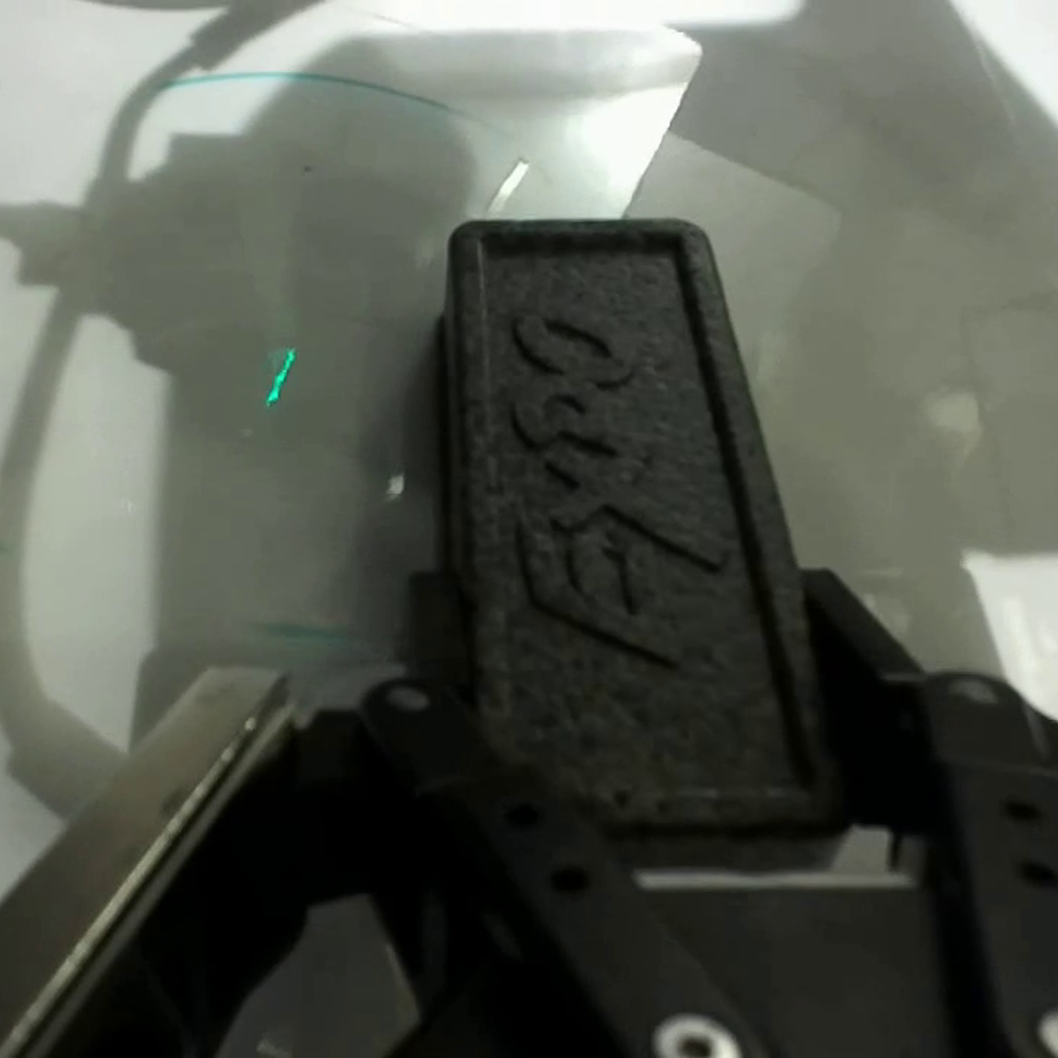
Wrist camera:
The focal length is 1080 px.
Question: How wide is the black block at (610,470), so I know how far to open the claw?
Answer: About 5 cm

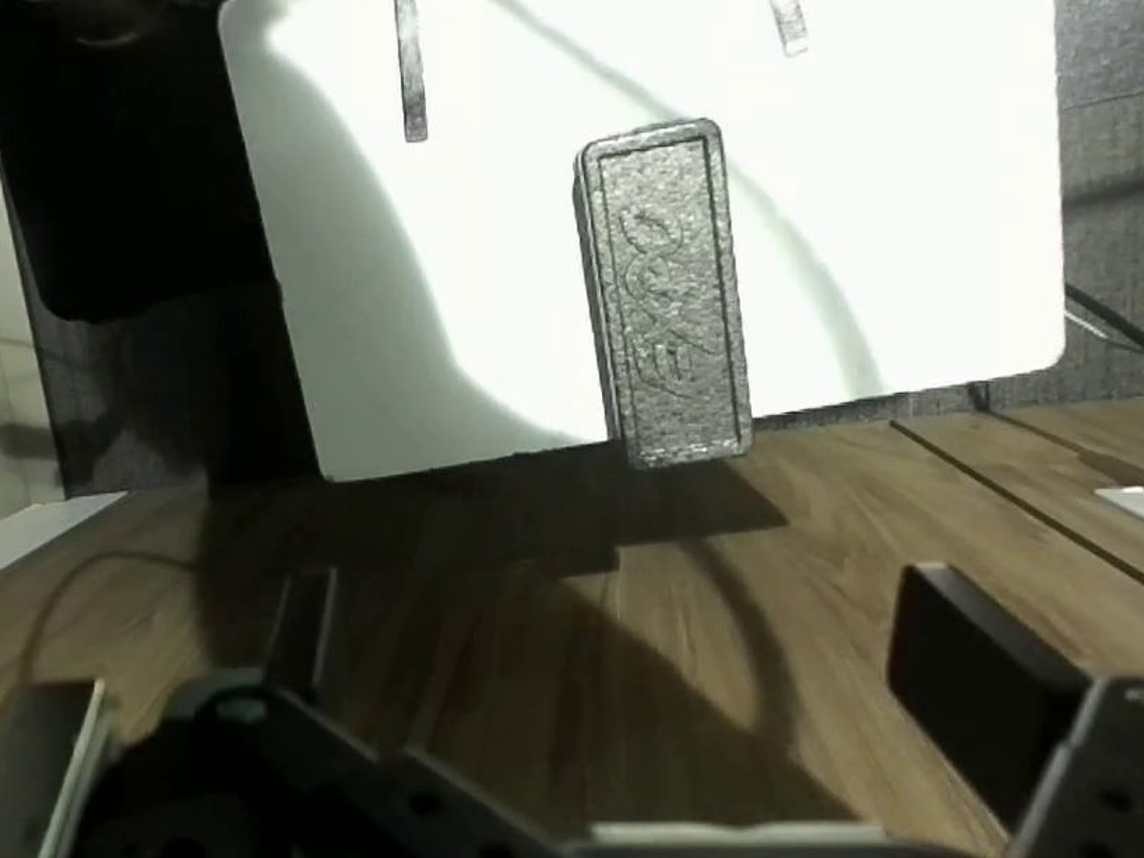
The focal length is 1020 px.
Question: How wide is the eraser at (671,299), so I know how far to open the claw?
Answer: About 6 cm

